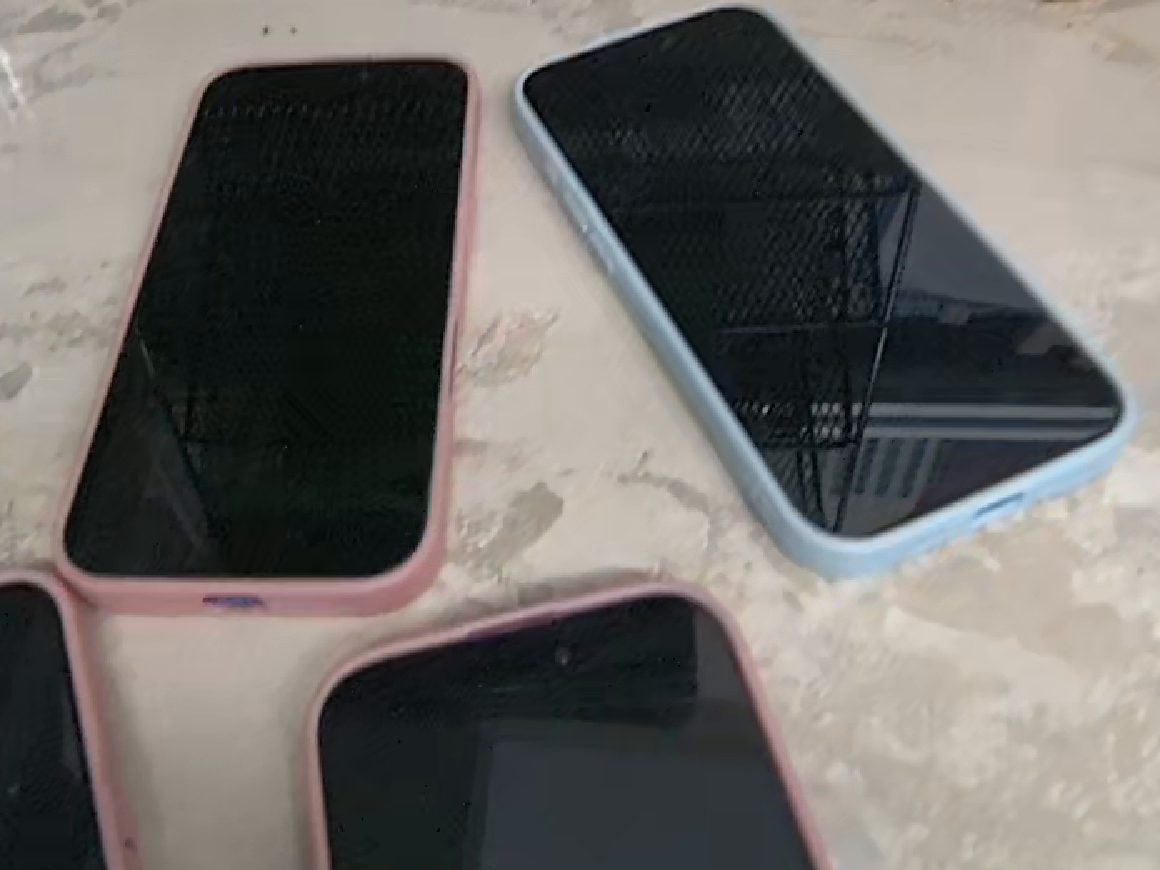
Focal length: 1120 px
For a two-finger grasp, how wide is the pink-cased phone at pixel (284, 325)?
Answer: 7.1 cm
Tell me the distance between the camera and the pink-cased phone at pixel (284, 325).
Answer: 23.8 cm
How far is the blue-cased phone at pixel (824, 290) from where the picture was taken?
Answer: 23.2 cm
